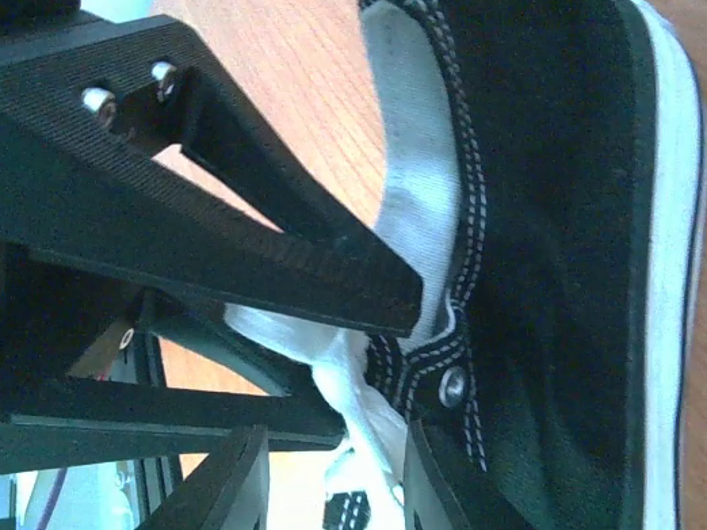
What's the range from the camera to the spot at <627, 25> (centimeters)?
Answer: 10.7 cm.
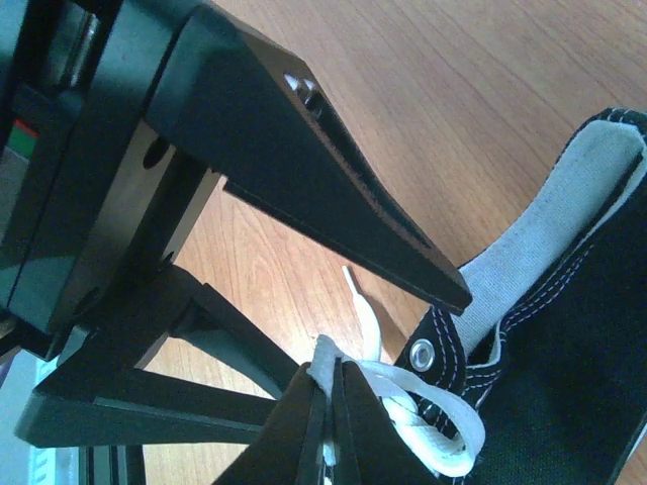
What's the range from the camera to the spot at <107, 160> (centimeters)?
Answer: 6.7 cm.
